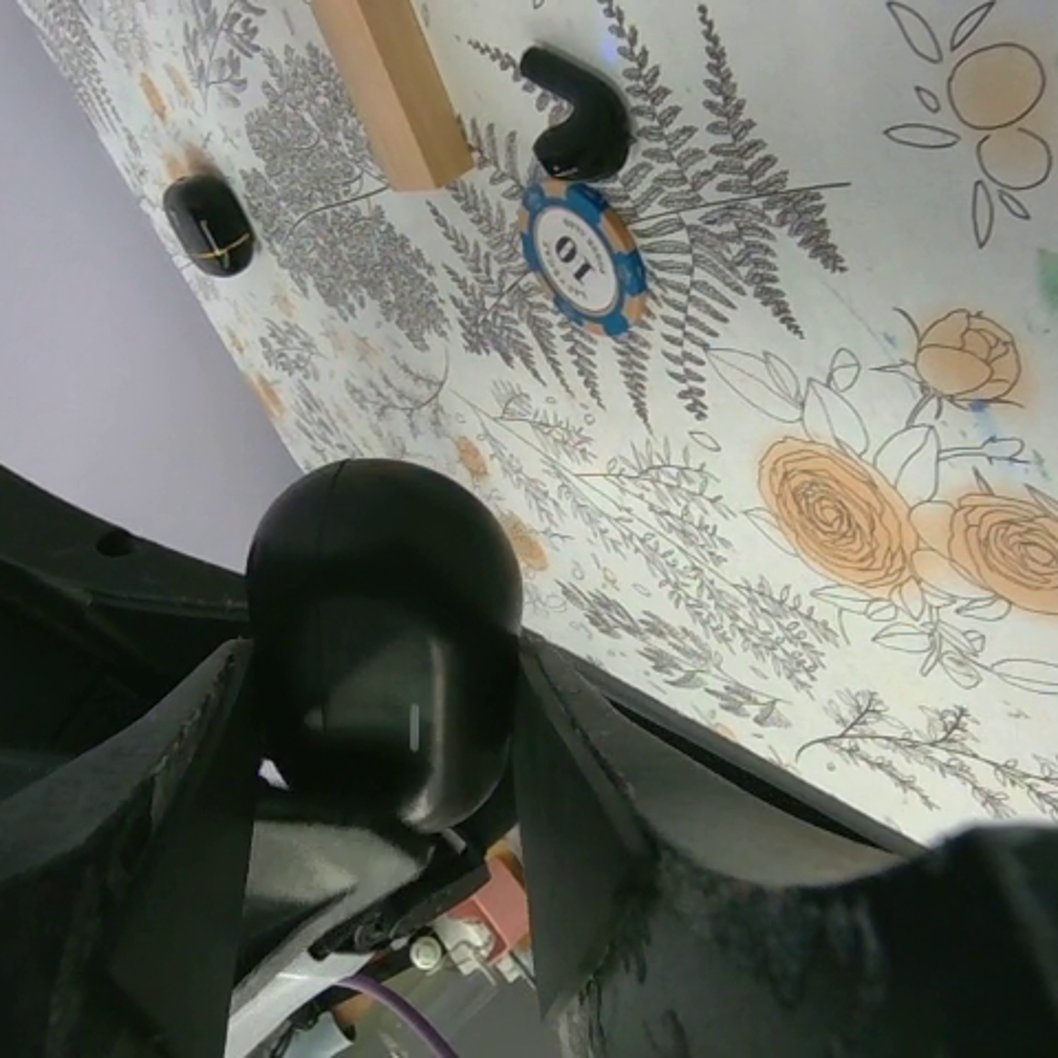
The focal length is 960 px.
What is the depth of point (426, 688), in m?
0.125
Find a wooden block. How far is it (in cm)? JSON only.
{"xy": [380, 49], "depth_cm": 21.9}
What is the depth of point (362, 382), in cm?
41.7
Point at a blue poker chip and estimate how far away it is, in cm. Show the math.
Position in the image: (574, 232)
Edges: (533, 183), (633, 325)
Size in the image = sqrt((633 - 533)^2 + (325 - 183)^2) = 174 px
True size: about 4.0 cm
Distance from the camera = focal length * true size / size in the image = 960 * 4.0 / 174 = 22.1 cm
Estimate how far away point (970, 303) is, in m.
0.145
